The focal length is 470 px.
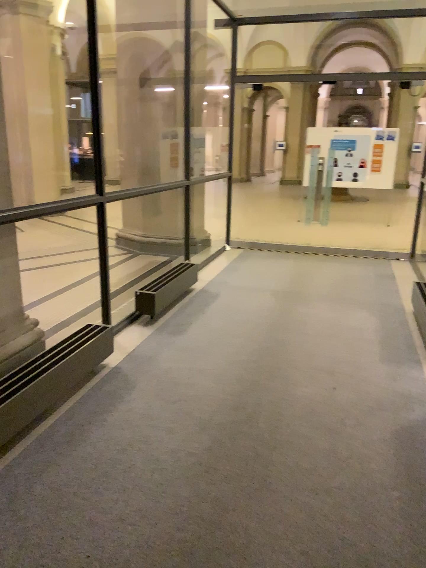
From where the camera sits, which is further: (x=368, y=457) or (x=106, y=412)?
(x=106, y=412)

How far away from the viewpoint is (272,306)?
4637mm

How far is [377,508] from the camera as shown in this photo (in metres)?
2.08

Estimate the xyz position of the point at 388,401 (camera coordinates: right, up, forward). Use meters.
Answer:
(1.10, -0.77, 2.94)

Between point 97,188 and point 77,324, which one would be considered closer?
point 97,188

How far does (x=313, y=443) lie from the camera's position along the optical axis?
252 centimetres

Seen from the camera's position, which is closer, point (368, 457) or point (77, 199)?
point (368, 457)

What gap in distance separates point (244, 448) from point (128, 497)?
0.66 m

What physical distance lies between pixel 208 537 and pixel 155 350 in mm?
1848

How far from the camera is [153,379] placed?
3197 mm

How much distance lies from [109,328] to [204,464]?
4.61 ft

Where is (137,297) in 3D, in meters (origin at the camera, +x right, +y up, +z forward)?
(-0.67, -0.18, 4.22)

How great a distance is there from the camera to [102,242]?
3.63m

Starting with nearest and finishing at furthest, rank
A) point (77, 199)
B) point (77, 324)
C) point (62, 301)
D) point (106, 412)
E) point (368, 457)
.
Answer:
point (368, 457) < point (106, 412) < point (77, 199) < point (77, 324) < point (62, 301)

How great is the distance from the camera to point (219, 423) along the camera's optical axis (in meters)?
2.70

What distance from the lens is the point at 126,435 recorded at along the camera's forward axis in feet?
8.46

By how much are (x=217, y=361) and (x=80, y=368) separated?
0.99m

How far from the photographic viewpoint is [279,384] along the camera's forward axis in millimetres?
3160

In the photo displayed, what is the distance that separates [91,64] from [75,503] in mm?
2796

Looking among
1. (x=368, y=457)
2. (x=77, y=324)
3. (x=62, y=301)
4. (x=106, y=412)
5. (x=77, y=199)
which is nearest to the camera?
(x=368, y=457)

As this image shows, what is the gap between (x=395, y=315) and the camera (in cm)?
447

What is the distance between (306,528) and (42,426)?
1.51 metres

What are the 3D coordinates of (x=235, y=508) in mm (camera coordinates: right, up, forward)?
(101, -1008, 2059)
